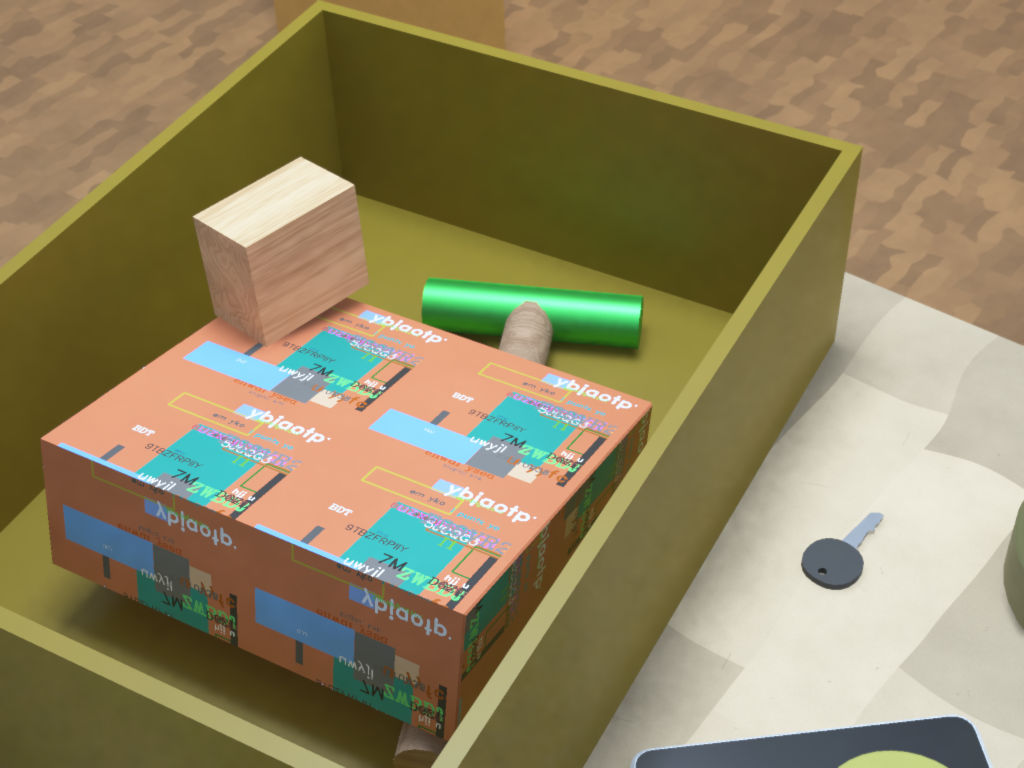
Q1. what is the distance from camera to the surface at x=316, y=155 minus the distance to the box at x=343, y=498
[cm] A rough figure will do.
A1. 26 centimetres

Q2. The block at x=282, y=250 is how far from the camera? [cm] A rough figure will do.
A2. 71 centimetres

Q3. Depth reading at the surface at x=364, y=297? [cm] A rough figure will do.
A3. 87 centimetres

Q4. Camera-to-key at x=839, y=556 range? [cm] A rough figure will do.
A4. 73 centimetres

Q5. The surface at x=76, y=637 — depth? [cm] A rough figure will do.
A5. 71 centimetres

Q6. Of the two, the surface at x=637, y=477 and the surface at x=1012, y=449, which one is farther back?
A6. the surface at x=1012, y=449

